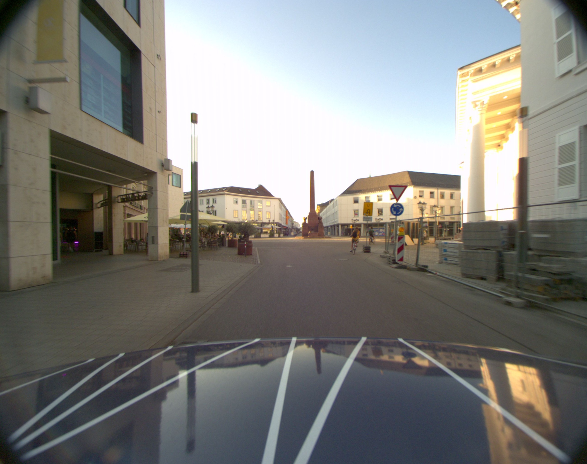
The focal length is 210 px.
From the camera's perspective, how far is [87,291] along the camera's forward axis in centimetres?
547

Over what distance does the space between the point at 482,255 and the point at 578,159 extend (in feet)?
21.1

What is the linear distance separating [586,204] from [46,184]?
17.5 meters

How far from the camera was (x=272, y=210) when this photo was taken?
194ft

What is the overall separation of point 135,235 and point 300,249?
70.4ft

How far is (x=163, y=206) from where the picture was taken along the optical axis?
10.3 m

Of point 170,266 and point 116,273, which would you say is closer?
point 116,273

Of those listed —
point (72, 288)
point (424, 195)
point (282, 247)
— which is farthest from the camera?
point (424, 195)

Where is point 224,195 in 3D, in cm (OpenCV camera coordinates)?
(-1745, -969, 5160)

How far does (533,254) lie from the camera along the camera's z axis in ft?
16.5

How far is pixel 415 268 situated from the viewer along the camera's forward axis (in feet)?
25.3

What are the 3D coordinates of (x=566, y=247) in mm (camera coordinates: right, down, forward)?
(5858, 291, 4443)

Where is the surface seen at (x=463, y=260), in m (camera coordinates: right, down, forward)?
(5.14, 0.79, 6.30)

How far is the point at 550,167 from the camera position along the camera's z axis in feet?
28.4

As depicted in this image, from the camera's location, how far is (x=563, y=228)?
4461 millimetres

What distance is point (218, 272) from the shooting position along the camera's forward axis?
8.12 meters

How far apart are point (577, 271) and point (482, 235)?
190 cm

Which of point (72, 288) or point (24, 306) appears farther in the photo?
point (72, 288)

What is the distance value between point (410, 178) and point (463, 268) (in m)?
52.4

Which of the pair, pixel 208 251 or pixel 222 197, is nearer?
pixel 208 251

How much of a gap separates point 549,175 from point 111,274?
17753 mm

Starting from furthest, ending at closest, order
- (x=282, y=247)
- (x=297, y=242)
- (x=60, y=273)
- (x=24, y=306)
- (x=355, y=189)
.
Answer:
(x=355, y=189), (x=297, y=242), (x=282, y=247), (x=60, y=273), (x=24, y=306)

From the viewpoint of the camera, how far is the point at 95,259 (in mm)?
10798
